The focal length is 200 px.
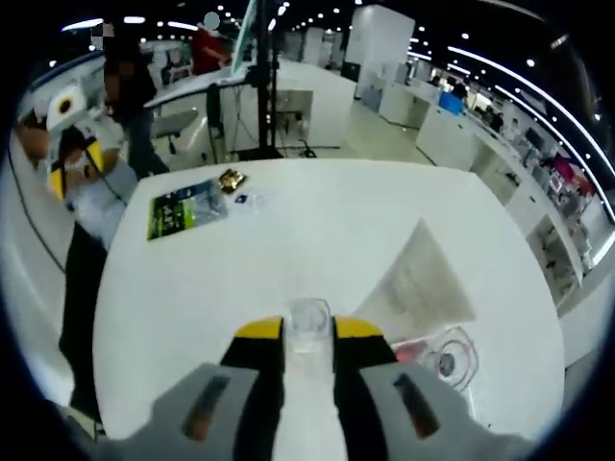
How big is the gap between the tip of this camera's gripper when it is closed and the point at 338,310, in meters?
0.133

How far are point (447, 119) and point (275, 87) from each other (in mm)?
2091

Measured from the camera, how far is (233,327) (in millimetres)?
216

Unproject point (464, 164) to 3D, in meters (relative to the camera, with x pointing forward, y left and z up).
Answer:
(1.835, -1.915, 0.785)

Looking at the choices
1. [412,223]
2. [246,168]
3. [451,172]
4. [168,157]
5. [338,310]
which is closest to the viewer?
[338,310]

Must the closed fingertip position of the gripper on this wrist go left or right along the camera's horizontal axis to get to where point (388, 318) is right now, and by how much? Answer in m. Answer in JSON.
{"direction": "right", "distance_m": 0.042}

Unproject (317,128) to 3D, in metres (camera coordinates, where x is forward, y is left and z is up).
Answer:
(1.795, -0.085, 0.980)

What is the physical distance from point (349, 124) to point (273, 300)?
2927 mm

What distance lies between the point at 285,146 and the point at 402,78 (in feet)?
9.163

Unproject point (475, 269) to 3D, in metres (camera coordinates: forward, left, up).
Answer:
(0.307, -0.347, -0.085)

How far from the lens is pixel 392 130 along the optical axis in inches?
109.17

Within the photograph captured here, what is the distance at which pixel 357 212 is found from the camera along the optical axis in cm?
36.5

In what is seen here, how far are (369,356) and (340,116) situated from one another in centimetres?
204.0

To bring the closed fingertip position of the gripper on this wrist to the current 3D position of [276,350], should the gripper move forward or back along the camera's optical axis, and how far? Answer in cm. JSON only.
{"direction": "back", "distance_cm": 4.8}

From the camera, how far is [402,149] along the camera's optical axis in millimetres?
2340

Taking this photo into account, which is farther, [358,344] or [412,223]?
[412,223]

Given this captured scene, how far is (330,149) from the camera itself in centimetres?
201.0

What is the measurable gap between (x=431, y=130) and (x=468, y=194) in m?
2.330

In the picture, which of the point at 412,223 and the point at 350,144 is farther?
the point at 350,144

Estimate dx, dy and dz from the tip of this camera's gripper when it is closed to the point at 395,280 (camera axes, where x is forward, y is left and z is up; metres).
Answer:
(-0.015, -0.042, 0.023)

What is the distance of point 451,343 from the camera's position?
75 mm

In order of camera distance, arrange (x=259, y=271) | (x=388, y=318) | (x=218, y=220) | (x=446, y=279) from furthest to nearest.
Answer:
(x=218, y=220) > (x=259, y=271) > (x=388, y=318) > (x=446, y=279)

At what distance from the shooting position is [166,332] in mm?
190

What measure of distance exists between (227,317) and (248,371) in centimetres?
18.8

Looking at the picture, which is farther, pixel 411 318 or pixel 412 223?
pixel 412 223

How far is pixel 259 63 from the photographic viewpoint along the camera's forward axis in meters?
0.458

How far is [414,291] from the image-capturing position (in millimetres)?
98
